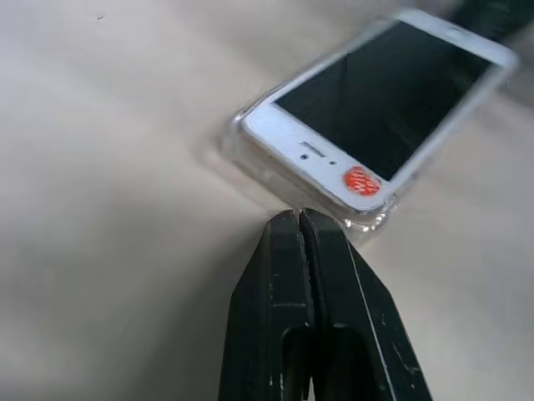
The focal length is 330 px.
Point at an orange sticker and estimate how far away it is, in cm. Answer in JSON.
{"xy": [361, 180], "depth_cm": 10.9}
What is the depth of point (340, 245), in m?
0.073
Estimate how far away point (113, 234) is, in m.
0.095
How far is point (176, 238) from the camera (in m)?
0.098
